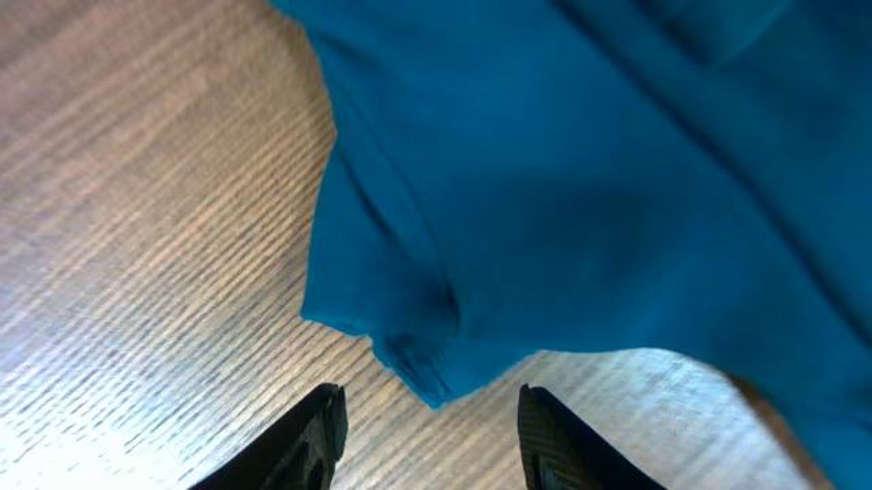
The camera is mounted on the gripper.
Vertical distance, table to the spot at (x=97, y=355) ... 0.0 centimetres
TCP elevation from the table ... 3.6 centimetres
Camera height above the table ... 13.1 centimetres
